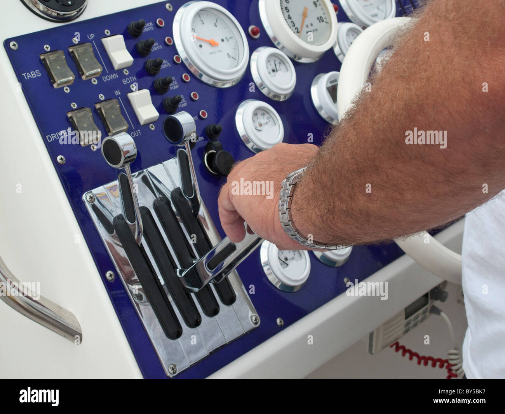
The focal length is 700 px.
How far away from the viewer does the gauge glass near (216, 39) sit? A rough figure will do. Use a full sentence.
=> The depth at the gauge glass near (216, 39) is 89 cm.
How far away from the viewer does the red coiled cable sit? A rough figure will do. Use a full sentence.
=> The depth at the red coiled cable is 128 cm.
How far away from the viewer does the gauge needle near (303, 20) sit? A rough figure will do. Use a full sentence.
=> The depth at the gauge needle near (303, 20) is 97 cm.
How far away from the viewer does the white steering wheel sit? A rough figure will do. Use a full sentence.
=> The depth at the white steering wheel is 84 cm.
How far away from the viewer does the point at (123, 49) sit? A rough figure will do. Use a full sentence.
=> The depth at the point at (123, 49) is 81 cm.
